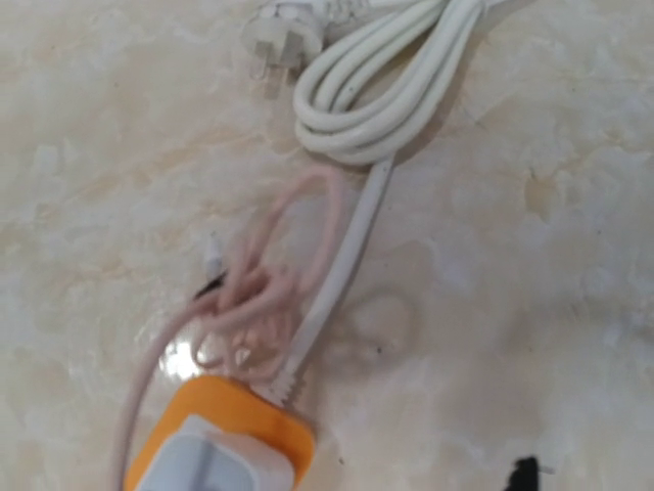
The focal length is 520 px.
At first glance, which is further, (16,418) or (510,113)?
(510,113)

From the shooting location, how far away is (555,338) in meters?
0.196

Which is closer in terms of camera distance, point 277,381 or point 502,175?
point 277,381

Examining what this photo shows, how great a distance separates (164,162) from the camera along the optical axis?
218mm

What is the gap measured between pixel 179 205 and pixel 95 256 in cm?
4.1

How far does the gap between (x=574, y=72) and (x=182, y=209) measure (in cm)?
19.6

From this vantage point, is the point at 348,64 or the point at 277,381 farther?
the point at 348,64

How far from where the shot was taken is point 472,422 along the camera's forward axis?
0.187 meters

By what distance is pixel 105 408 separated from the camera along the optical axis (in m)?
0.188

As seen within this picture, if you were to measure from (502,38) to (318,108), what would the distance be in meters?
0.103

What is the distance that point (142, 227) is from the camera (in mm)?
209

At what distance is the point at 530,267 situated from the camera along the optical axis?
8.05 inches

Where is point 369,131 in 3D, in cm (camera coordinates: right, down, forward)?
(1.9, -4.5, 20.1)

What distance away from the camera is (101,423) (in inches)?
7.33

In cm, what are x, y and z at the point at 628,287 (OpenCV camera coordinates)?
(13.0, 1.8, 20.2)

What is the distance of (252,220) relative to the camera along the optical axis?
210 mm

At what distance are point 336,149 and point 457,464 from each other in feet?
0.426

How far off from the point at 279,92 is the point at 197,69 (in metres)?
0.041

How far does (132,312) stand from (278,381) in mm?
64

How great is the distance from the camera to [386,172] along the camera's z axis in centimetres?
21.3

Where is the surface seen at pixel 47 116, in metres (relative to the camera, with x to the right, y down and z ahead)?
(-0.129, -0.061, 0.225)
